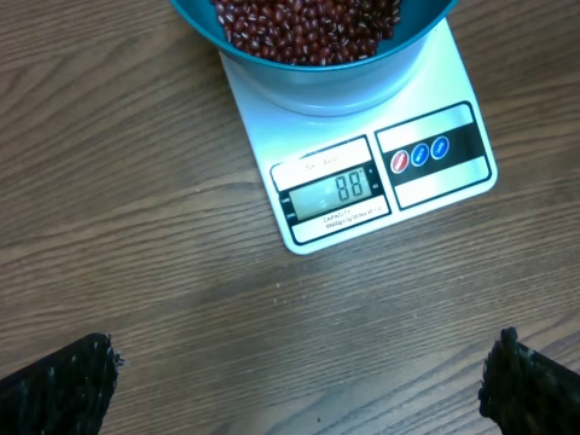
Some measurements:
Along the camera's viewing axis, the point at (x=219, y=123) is 28.4 centimeters out.
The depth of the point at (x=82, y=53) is 29.2 centimeters.
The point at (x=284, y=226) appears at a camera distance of 26.1 centimeters.
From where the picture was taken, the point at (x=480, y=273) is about 27.0 centimeters away.
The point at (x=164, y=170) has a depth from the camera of 28.4 centimeters.
